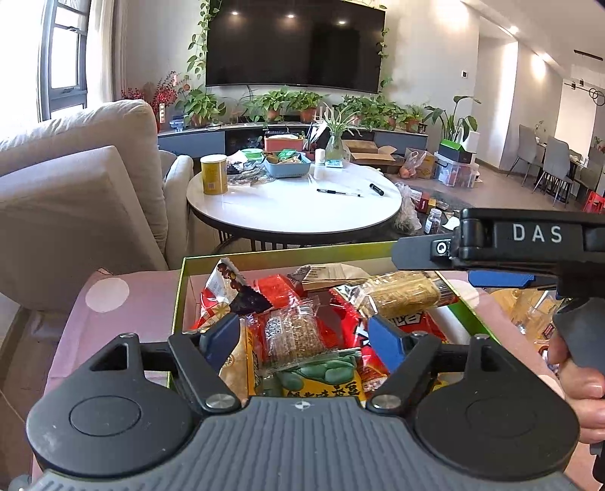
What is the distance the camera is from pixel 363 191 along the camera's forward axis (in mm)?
943

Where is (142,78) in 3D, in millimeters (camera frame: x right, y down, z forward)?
(-1315, -1442, 1727)

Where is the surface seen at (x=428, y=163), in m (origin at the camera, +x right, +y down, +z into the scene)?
(1.215, -0.870, 2.446)

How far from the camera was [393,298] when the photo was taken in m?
0.21

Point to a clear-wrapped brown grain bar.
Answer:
(291, 332)

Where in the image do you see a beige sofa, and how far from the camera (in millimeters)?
(76, 196), 311 millimeters

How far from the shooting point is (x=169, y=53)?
5.517ft

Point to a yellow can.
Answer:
(214, 174)

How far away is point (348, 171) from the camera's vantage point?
111.9cm

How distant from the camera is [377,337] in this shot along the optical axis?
12.1cm

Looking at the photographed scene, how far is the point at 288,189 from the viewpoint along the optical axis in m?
0.92

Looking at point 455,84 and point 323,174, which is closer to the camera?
point 323,174

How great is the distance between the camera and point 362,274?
271 millimetres

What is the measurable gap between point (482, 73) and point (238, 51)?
312.8cm

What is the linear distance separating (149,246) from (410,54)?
298.0 cm

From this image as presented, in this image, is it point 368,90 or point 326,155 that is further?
point 368,90

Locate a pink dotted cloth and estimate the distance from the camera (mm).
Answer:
(113,298), 311 mm

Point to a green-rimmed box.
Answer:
[264,254]

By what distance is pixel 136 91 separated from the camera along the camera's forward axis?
1748mm

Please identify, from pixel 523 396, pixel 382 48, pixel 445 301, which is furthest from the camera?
pixel 382 48

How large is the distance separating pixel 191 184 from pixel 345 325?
2.869ft

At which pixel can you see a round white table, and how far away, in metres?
(295, 211), 0.781 metres

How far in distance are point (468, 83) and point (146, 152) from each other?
360.5 centimetres
